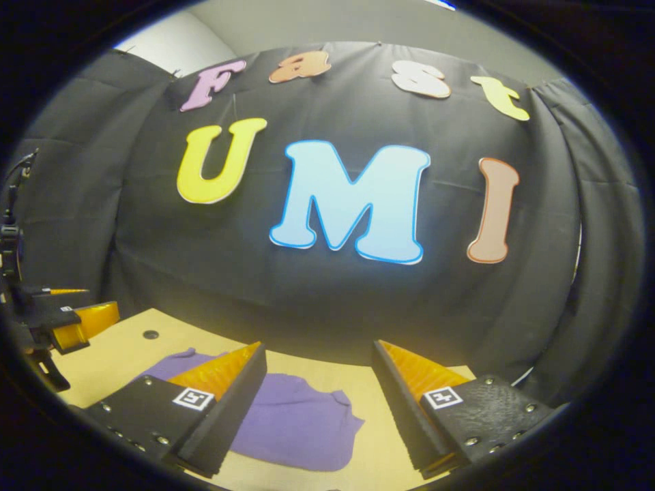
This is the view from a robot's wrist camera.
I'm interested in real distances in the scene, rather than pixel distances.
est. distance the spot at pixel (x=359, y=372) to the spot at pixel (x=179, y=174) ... 85 centimeters
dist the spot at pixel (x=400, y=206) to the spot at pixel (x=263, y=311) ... 42 centimeters
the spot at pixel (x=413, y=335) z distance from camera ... 47 centimeters
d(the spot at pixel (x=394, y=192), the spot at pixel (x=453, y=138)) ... 24 centimeters
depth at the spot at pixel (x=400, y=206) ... 44 centimeters
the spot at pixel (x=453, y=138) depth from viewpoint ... 42 centimeters
